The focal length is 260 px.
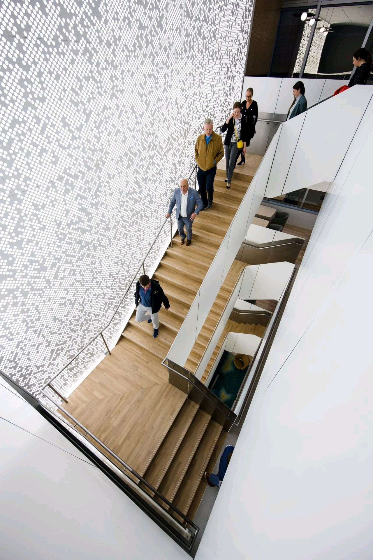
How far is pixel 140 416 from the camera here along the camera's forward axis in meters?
4.27

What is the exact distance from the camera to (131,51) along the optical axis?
3461 mm

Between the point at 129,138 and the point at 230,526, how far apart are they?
180 inches

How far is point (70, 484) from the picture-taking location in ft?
4.81

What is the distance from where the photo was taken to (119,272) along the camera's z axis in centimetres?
470

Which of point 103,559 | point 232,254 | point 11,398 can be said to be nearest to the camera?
point 103,559

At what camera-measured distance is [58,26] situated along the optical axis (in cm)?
263

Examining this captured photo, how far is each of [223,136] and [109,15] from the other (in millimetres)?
4098

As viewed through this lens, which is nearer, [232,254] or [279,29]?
[232,254]

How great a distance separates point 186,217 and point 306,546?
4517 millimetres

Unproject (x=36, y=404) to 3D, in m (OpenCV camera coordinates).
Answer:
(-1.43, 1.19, 2.48)

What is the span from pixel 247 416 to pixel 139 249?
336 centimetres

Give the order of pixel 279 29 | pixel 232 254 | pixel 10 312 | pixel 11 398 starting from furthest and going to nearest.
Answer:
pixel 279 29
pixel 232 254
pixel 10 312
pixel 11 398

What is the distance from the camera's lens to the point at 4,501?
3.12ft

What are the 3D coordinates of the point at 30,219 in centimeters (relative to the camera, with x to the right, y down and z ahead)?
(-176, -68, 293)

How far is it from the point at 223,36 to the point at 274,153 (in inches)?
106

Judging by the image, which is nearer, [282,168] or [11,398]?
[11,398]

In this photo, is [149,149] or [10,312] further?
[149,149]

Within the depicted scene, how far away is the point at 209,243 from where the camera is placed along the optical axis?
5.55m

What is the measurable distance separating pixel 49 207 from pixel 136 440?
141 inches

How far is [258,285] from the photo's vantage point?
358 inches

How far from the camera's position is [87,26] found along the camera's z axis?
2879 millimetres

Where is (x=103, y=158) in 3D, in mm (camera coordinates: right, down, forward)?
(-1156, -1686, 3613)
